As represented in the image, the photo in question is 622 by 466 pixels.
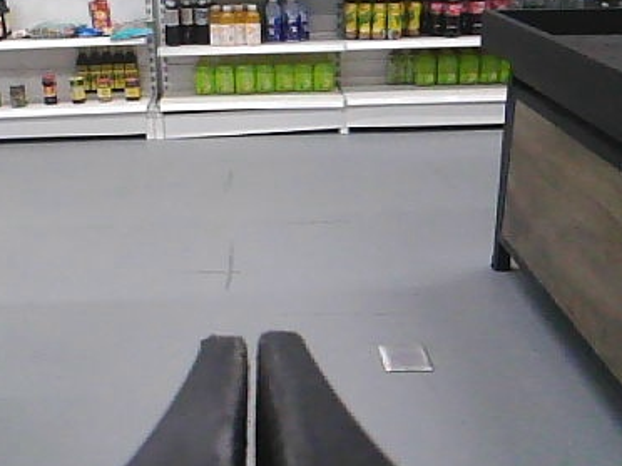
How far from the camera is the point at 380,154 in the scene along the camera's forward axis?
3607 millimetres

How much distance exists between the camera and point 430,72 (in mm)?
4083

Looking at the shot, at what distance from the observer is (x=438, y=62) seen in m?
4.066

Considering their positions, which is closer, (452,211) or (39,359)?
(39,359)

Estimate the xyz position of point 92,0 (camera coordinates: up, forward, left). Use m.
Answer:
(1.145, 3.963, 1.073)

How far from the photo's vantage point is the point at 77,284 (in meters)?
2.406

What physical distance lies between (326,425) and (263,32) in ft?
12.921

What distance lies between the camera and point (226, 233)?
2773 millimetres

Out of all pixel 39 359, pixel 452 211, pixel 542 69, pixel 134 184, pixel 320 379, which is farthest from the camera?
pixel 134 184

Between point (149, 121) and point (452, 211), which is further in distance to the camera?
point (149, 121)

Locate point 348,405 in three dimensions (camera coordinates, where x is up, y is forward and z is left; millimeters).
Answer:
(-375, 1845, -79)

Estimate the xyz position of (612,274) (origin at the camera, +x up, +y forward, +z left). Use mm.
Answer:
(-81, 1711, -594)

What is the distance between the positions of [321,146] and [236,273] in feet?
4.521

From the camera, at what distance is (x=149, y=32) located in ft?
12.518

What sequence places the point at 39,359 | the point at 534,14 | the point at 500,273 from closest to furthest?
the point at 39,359, the point at 534,14, the point at 500,273

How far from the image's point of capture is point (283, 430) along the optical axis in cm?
9.2

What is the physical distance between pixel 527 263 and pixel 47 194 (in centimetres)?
186.6

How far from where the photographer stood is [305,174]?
335.2 cm

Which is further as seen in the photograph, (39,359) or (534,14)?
(534,14)

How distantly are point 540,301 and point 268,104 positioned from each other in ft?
6.427

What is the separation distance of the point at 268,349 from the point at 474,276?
2394 mm

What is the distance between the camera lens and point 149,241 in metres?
2.716

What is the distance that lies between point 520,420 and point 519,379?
15.8cm
